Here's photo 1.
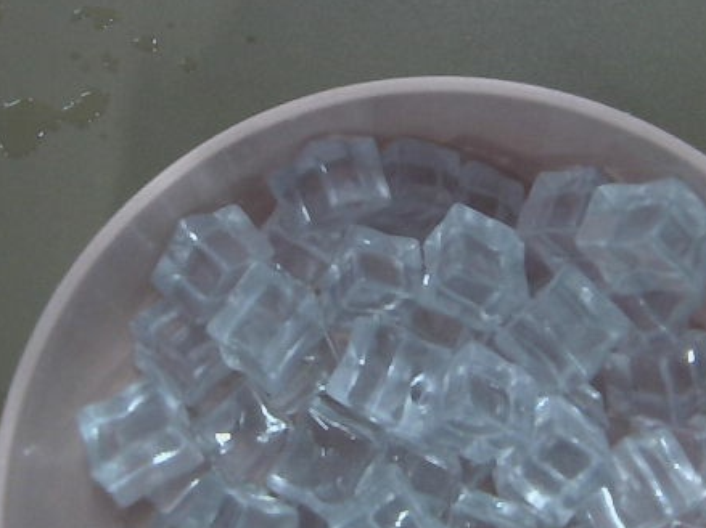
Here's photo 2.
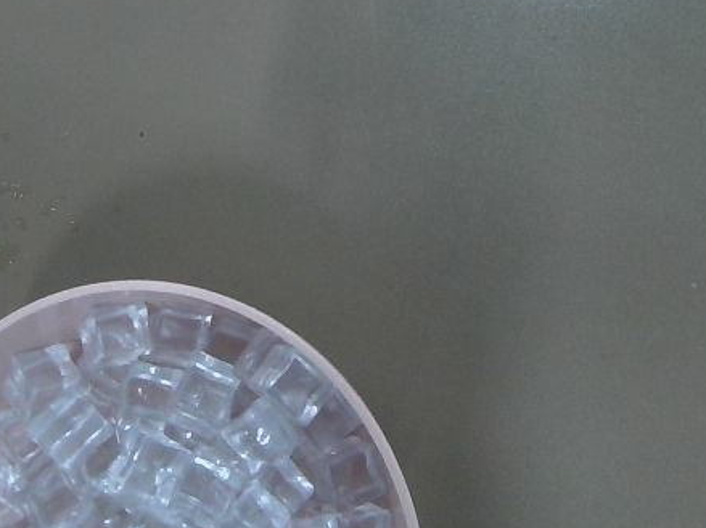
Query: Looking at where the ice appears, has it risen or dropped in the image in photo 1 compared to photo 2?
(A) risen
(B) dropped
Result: (A)
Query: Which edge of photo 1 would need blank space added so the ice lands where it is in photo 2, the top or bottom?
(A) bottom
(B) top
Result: (B)
